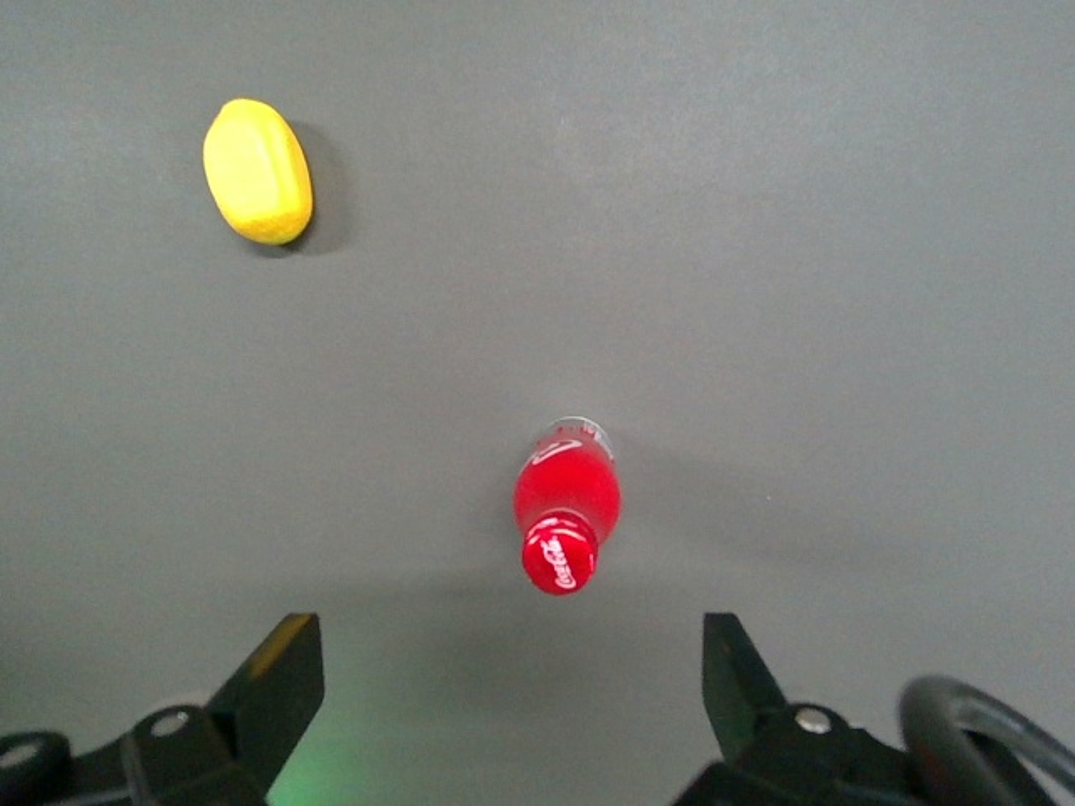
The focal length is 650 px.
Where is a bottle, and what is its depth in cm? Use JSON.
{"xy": [565, 487], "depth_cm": 27.7}
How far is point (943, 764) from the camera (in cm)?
8.6
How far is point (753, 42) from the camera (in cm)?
37.8
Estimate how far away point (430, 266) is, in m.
0.404
